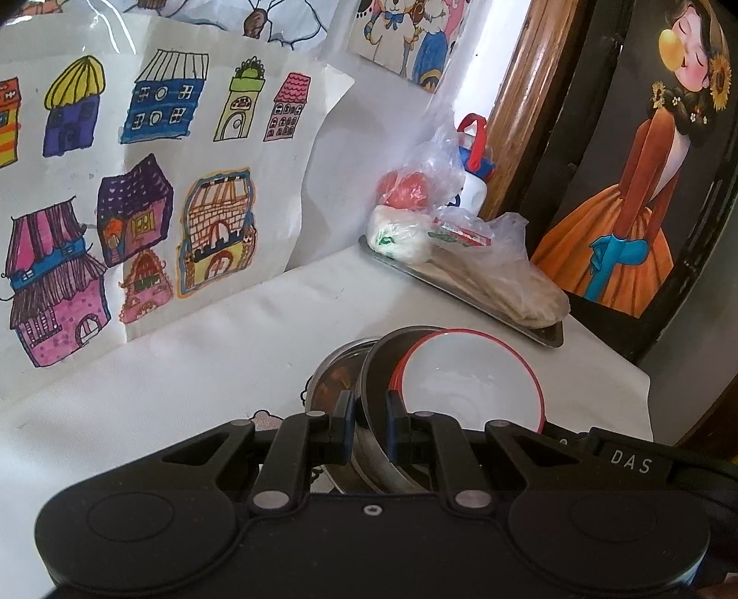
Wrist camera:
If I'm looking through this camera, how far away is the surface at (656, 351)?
It's roughly 122.8 cm from the lens.

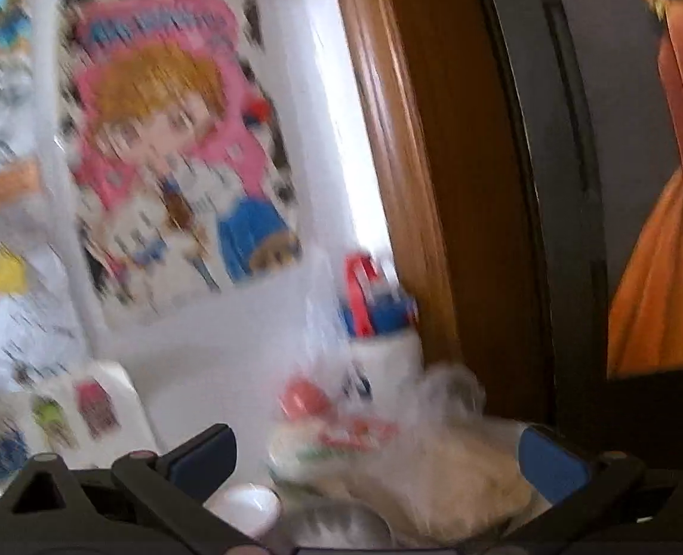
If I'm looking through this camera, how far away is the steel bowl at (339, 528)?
It's roughly 34.3 cm from the lens.

